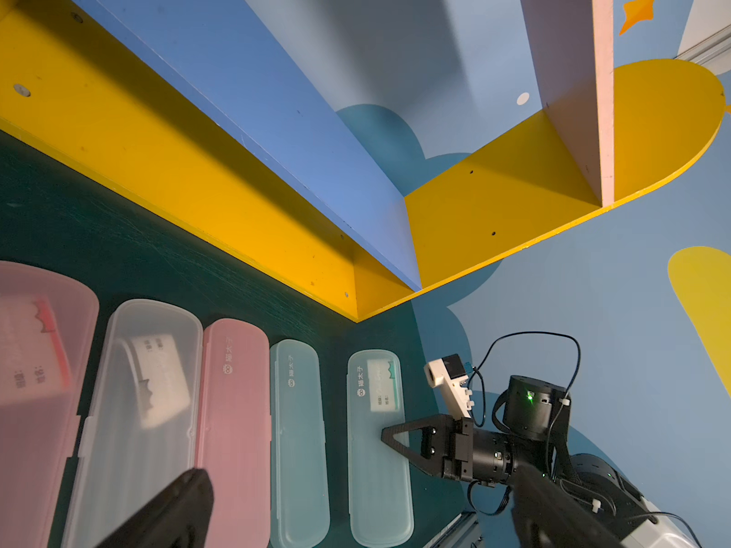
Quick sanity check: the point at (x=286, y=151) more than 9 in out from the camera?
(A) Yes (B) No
(A)

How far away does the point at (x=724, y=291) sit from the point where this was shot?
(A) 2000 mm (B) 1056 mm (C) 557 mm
(C)

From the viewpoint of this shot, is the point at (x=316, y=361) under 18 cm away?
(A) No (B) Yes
(A)

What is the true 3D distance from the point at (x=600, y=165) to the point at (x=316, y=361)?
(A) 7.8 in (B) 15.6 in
(B)

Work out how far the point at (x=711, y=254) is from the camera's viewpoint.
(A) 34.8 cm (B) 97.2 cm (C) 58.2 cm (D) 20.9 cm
(C)

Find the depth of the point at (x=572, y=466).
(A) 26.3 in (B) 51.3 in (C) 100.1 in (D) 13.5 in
(D)

